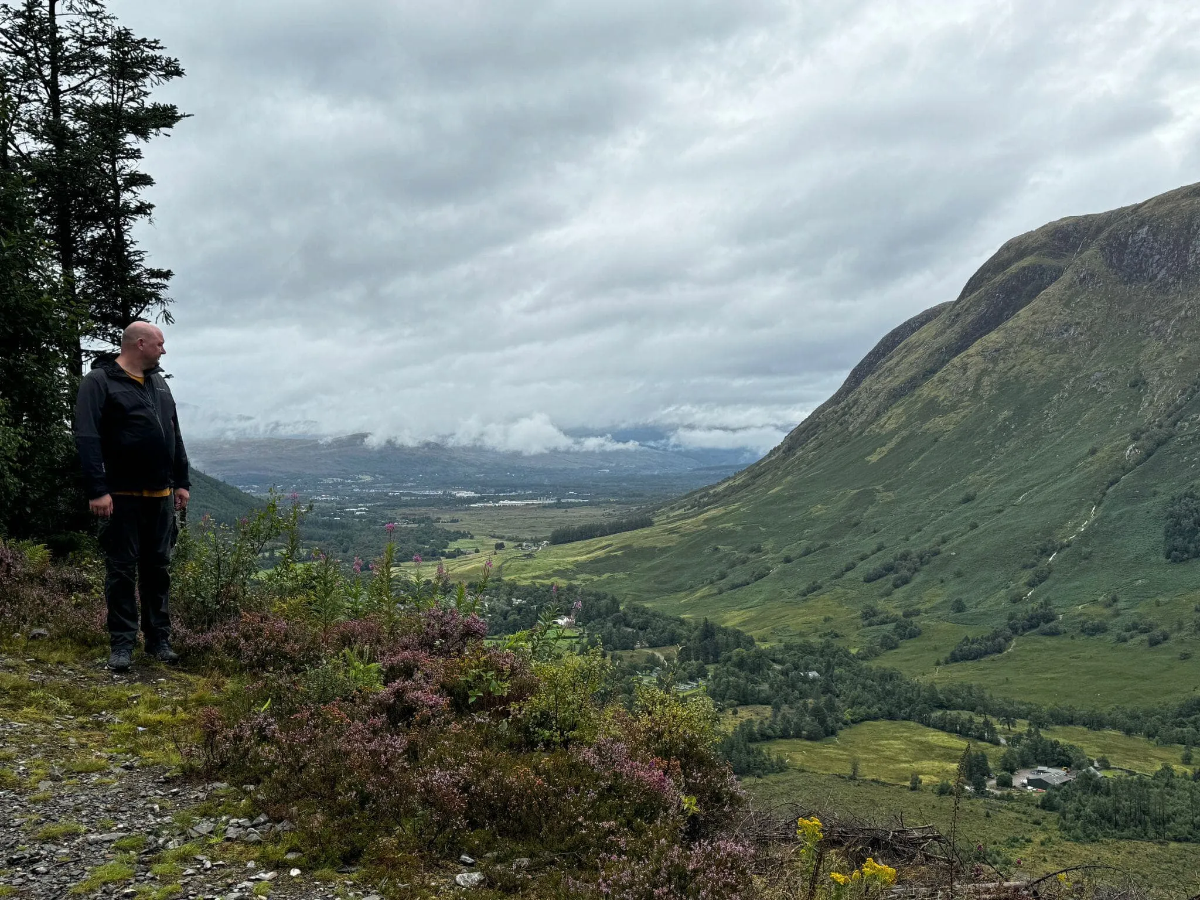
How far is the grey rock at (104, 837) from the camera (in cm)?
595.3
